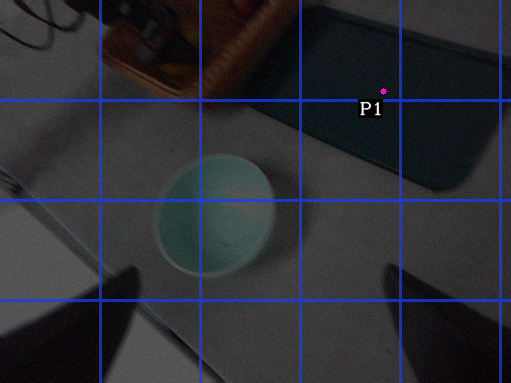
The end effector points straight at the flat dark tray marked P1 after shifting 133 mm right and 30 mm up.
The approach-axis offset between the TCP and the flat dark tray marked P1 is 303 mm.
